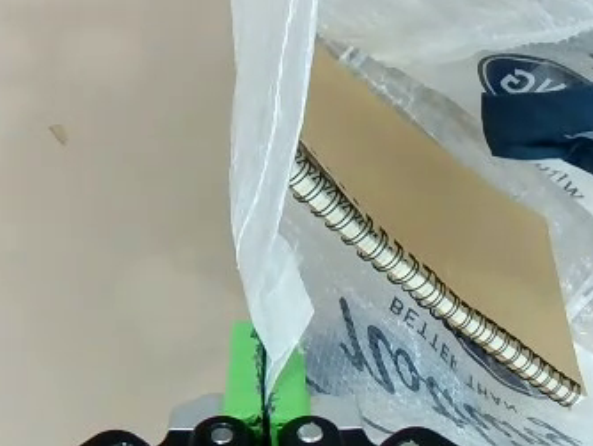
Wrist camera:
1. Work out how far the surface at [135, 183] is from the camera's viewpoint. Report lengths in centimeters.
around 35.0 cm
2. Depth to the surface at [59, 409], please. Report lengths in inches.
around 15.3 in
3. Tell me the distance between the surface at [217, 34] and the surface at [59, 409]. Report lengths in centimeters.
around 25.5 cm
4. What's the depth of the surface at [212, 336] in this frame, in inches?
around 15.2 in
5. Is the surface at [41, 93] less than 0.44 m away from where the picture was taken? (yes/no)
yes
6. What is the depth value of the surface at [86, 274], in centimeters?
around 36.3 cm
